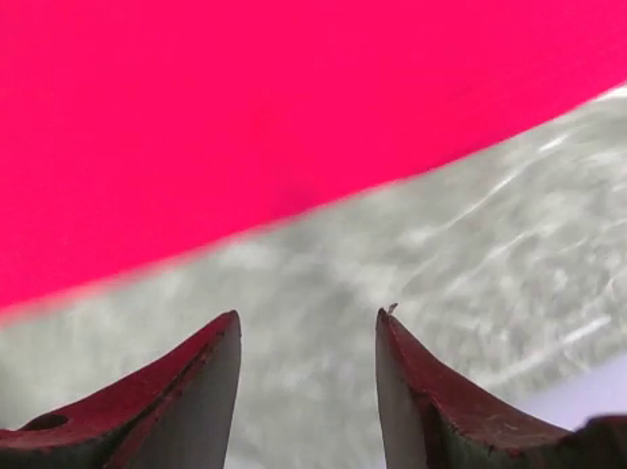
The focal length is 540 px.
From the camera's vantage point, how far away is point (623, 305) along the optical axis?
29.5 centimetres

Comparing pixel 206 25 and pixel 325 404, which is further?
pixel 325 404

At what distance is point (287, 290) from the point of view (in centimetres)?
24.5

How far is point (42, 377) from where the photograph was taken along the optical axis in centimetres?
24.3

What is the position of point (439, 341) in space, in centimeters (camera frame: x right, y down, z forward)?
(6.7, 5.7, 28.2)

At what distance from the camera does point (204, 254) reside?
228 millimetres

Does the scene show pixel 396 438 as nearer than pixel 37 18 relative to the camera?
Yes

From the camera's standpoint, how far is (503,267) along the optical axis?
0.864 ft

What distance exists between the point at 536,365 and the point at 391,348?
0.759 feet

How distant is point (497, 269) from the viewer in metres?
0.263

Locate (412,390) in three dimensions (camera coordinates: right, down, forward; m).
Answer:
(0.017, 0.026, 0.088)

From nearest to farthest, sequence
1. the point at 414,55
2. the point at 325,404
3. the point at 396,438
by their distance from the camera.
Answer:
the point at 396,438 < the point at 414,55 < the point at 325,404

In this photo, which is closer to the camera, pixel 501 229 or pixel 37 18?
pixel 37 18

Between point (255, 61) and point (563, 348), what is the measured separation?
0.237 m

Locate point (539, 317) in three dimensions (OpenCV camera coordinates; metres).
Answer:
(0.123, 0.045, 0.287)

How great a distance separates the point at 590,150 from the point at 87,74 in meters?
0.209

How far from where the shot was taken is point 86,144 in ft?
0.642

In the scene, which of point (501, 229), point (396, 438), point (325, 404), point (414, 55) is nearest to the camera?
point (396, 438)

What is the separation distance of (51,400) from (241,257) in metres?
0.118

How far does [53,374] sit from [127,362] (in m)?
0.033

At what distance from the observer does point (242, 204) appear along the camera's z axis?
0.219 meters

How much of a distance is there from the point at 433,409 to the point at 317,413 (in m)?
0.225

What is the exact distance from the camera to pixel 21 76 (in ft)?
0.592
